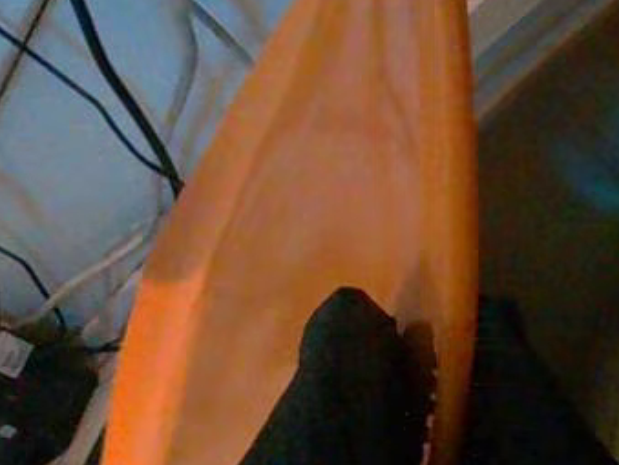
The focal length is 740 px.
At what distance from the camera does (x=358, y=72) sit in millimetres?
148

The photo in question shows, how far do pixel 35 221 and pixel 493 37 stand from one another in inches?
16.41

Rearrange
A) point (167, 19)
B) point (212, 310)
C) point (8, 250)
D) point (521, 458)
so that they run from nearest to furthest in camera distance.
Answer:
point (521, 458)
point (212, 310)
point (167, 19)
point (8, 250)

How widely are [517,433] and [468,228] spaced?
0.022m

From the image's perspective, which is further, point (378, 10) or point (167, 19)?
point (167, 19)

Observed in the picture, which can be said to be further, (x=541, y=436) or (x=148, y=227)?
(x=148, y=227)

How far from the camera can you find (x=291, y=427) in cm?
6.7

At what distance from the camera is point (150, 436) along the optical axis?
245 mm

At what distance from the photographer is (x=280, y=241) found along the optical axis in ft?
0.622

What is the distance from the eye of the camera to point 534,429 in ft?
0.214

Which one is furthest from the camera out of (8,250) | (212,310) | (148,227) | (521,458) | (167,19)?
(8,250)

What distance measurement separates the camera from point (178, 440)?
22.6 cm

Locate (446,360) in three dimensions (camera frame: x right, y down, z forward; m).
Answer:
(0.014, 0.013, 0.073)

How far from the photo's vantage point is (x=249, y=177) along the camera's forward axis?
21.6 centimetres

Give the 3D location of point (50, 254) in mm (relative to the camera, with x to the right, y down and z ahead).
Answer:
(-223, 20, 644)

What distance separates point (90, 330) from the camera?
69.0 cm

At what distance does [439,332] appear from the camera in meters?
0.074

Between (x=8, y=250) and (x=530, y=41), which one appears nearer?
(x=530, y=41)

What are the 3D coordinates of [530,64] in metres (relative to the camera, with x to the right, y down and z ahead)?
(0.098, -0.074, 0.321)

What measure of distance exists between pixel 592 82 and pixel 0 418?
1.870 feet

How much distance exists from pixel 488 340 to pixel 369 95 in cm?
7.7

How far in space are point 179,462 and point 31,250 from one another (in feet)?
1.555

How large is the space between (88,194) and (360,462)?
53.3cm
